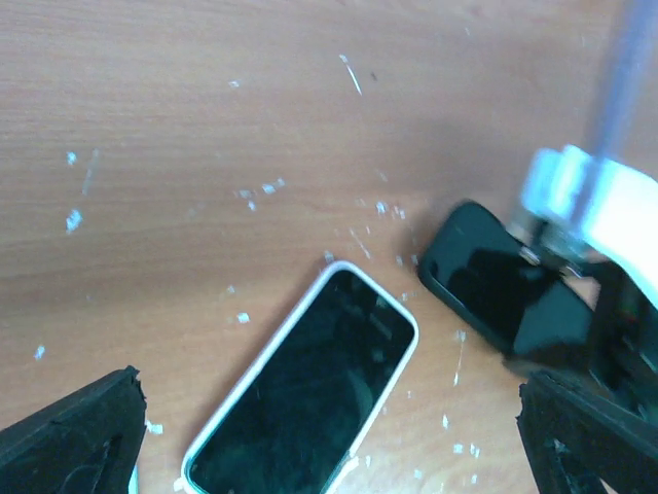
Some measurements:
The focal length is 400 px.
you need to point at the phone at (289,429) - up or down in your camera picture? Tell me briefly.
Camera frame says down.
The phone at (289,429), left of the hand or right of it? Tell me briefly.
I'd say left.
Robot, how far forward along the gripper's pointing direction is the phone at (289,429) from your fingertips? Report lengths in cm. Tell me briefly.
Around 8.6 cm to go.
